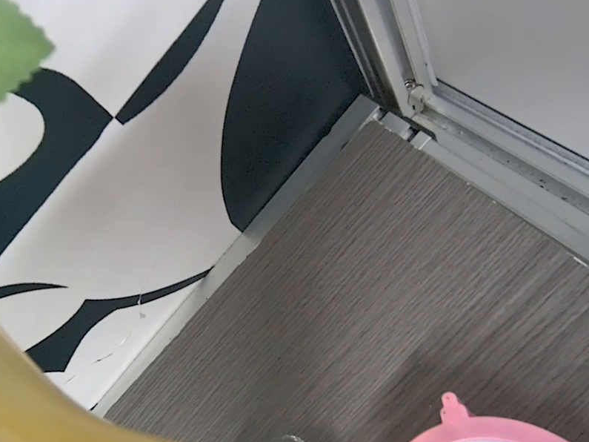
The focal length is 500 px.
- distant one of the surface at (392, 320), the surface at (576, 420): the surface at (392, 320)
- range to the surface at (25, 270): 29cm
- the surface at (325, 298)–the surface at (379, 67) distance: 15cm
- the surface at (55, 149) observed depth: 27cm
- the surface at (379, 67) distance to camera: 37cm
